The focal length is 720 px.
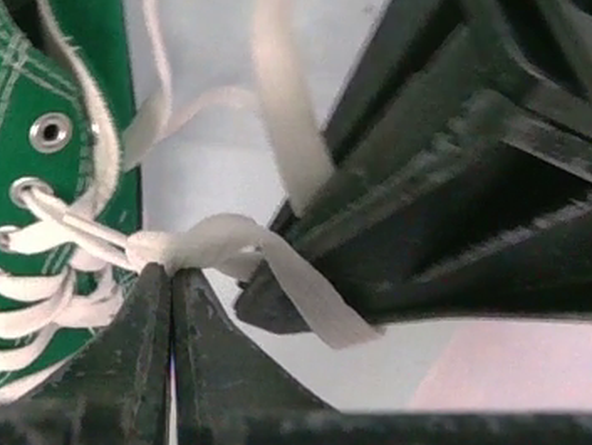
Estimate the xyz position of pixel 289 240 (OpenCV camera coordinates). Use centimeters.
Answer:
(-0.2, 0.4, 15.0)

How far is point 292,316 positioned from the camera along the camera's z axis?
0.157 metres

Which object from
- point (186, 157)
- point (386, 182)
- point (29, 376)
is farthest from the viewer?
point (186, 157)

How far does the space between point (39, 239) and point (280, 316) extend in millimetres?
70

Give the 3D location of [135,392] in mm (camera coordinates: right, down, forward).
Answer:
(-18, 19, 81)

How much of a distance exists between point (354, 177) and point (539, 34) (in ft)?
0.137

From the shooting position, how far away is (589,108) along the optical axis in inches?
3.80

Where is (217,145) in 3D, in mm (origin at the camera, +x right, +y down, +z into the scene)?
(-33, -31, 289)

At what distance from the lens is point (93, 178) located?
0.601ft

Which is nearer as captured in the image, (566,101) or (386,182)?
(566,101)

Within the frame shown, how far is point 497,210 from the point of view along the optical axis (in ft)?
0.428

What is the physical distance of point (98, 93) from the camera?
0.172 m

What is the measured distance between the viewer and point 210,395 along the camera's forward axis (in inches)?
3.15

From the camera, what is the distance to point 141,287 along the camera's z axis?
0.397 feet

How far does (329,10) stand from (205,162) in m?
0.077

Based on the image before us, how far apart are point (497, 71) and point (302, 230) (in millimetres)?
57

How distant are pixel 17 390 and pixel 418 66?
16.0 cm

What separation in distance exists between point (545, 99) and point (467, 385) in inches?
19.02

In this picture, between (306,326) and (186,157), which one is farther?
(186,157)

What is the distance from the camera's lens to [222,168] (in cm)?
29.9

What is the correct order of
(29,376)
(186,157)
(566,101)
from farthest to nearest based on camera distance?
(186,157) → (29,376) → (566,101)

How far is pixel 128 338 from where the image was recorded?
3.89 inches

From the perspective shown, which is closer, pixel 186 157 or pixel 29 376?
pixel 29 376
